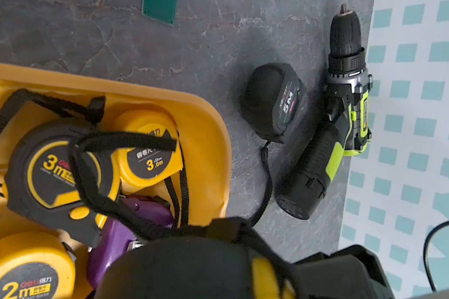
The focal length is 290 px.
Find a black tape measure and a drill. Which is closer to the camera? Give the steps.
Black tape measure: at (40, 193), depth ≈ 17.1 cm
Drill: at (341, 137), depth ≈ 38.5 cm
Comparison: 17.1 < 38.5
Answer: black tape measure
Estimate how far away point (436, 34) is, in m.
0.487
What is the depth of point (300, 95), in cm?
31.0
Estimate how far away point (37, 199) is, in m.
0.171
